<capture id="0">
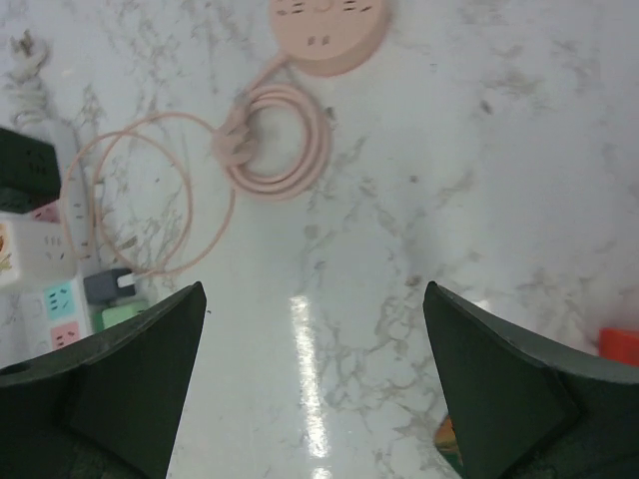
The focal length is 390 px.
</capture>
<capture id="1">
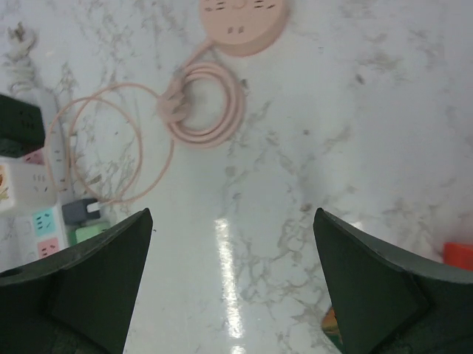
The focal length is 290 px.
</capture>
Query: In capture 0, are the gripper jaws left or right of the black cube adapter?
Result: right
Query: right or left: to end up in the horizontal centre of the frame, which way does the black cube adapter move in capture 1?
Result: right
